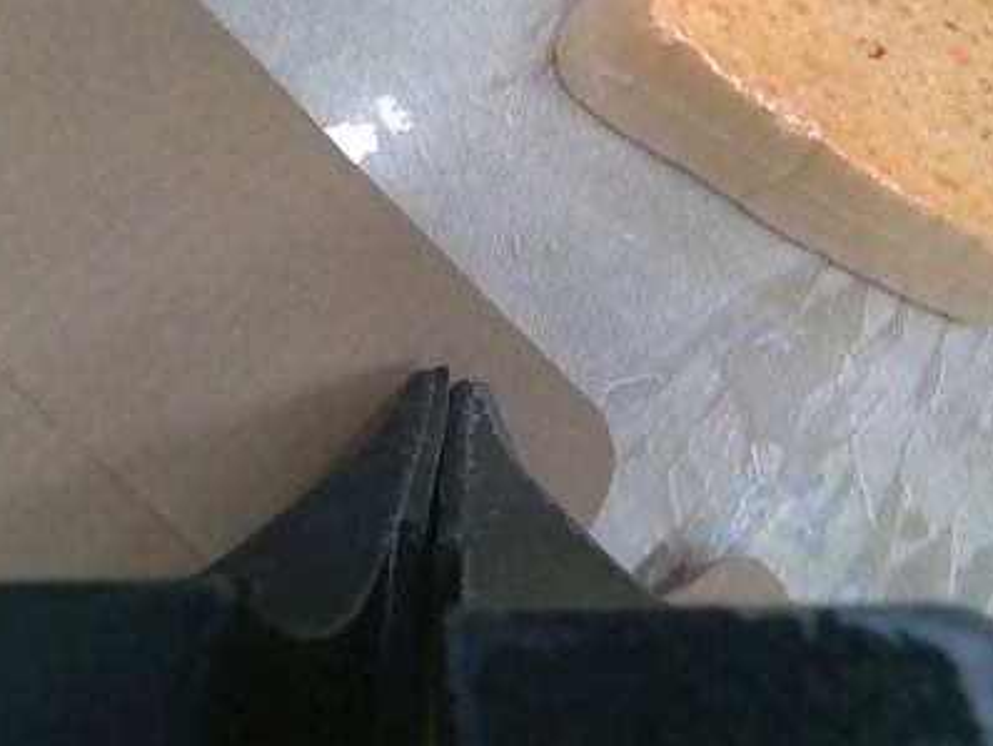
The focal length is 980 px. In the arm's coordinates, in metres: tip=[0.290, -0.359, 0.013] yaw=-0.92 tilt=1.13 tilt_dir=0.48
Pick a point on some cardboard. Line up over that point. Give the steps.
Cardboard: pixel (53, 303)
Spot straight below the gripper: (445, 404)
Gap right in the picture ≈ -0.057 m
Gap up in the picture ≈ 0.012 m
Picture right, in the arm's axes = (cos(yaw), sin(yaw)) = (cos(-0.92), sin(-0.92)) = (0.606, -0.796)
Picture up, in the arm's axes = (-sin(yaw), cos(yaw)) = (0.796, 0.606)
Move = gap right · picture right + gap up · picture up = -0.057 · (0.606, -0.796) + 0.012 · (0.796, 0.606) = (-0.025, 0.053) m
New position = tip + move = (0.290, -0.359) + (-0.025, 0.053) = (0.265, -0.306) m
Distance to move = √((-0.025)² + 0.053²) = 0.059 m
Lined up already (within 0.02 m)? 0.059 ≥ 0.02, so no
